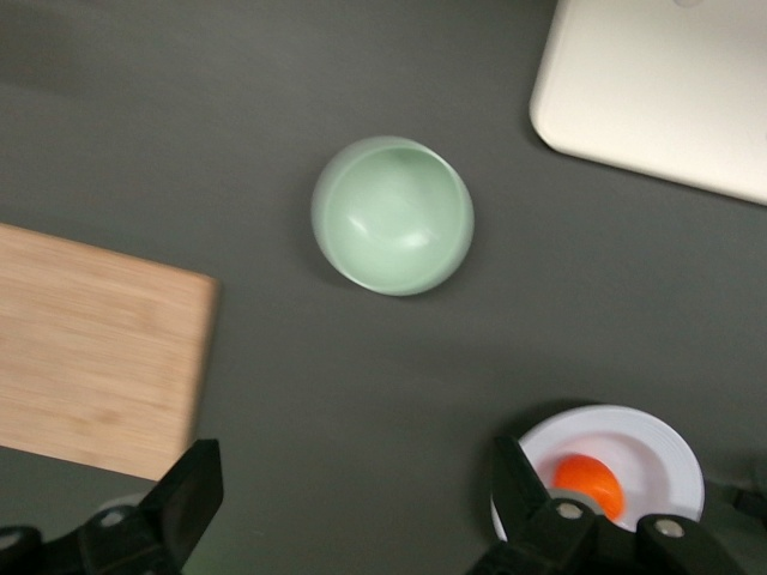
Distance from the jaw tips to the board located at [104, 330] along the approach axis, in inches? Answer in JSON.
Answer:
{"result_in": 12.4}
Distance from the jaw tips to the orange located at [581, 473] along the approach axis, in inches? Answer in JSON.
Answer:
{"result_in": 12.0}
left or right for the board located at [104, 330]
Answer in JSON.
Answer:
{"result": "left"}
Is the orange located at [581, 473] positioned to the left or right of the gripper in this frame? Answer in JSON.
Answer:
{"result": "right"}
